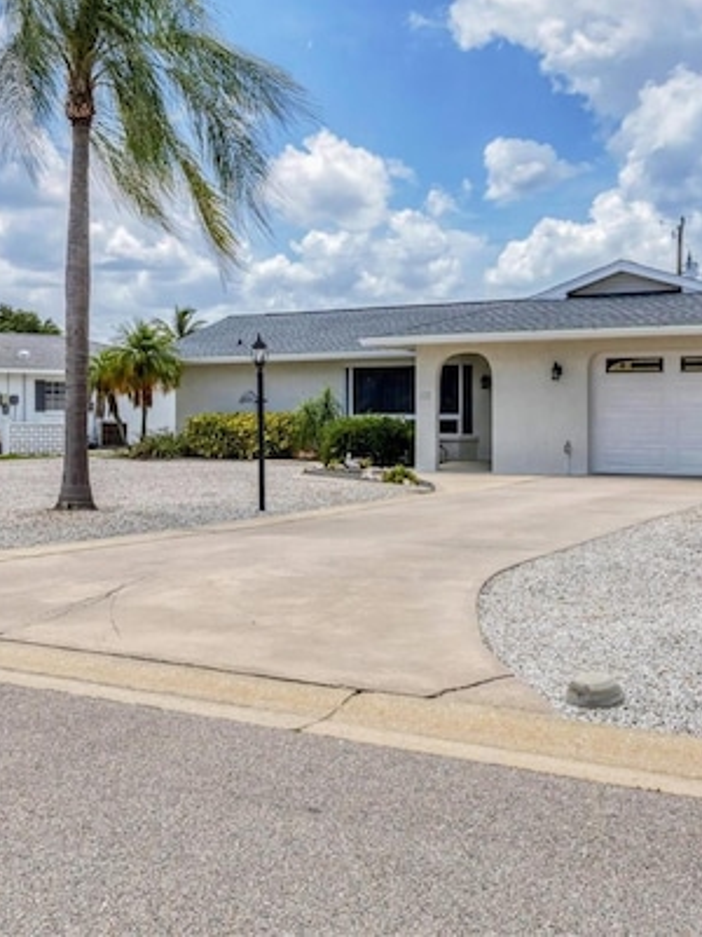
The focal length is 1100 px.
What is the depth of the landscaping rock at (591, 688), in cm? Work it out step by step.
Edges: (565, 691), (624, 691)
Physical size ≈ 29.7 cm
Size in the image = 624 - 565 = 59 px
Distance = focal length × physical size / size in the image = 1100 × 29.7 / 59 = 553.7 cm
